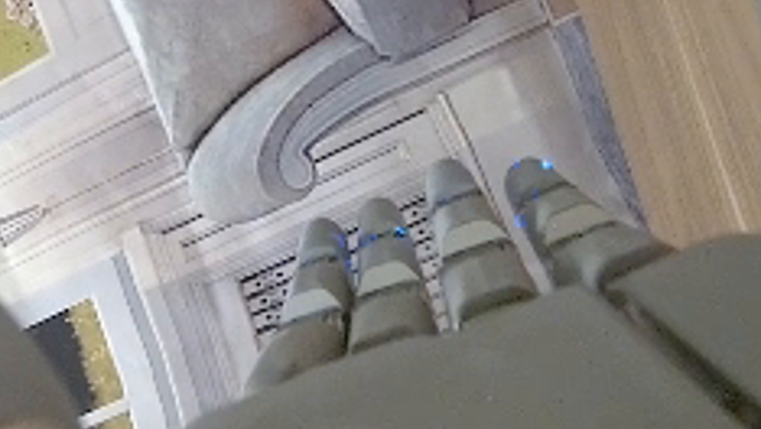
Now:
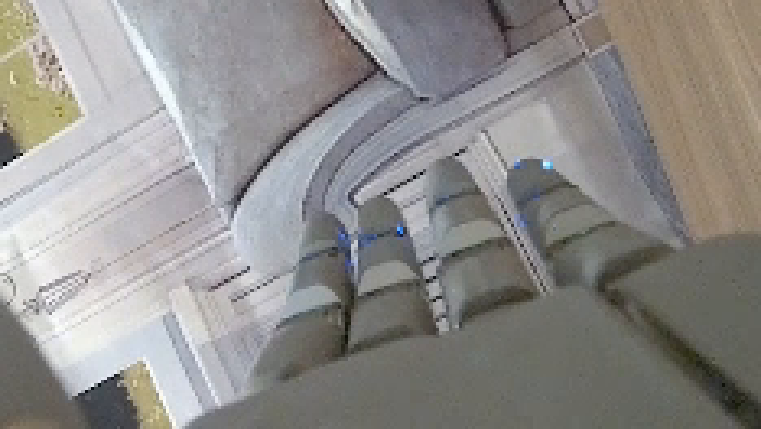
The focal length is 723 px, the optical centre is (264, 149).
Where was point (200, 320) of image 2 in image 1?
[149, 263]
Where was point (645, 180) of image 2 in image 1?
[602, 153]
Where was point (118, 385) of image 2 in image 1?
[65, 321]
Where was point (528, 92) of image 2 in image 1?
[489, 56]
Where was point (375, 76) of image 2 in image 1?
[338, 30]
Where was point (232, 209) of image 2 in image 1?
[189, 155]
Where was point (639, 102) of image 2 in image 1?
[598, 72]
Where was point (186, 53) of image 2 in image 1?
out of view
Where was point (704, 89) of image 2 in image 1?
[648, 46]
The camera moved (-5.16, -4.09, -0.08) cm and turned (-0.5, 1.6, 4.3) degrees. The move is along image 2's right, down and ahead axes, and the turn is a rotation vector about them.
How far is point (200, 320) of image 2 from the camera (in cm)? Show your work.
In image 1: (149, 263)
Lens distortion: small, but non-square pixels can throw off triangulation
Depth by eye ≈ 58.8 cm
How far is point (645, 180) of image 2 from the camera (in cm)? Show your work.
In image 1: (602, 153)
Lens distortion: small
Corrected for the turn = (602, 153) rotated by (0.5, -1.6, -4.3) degrees = (577, 122)
Parallax in x = 577 - 645 = -68 px
Pixels from centre = 577 - 264 = 313 px
Depth = (focal length * move right - pixels from centre * move ahead) / parallax = (723 * (-5.16) - 313 * (-0.08)) / (-68) = (-3730.68 - (-25.04)) / (-68) = -3705.64 / (-68) = 54.5 cm
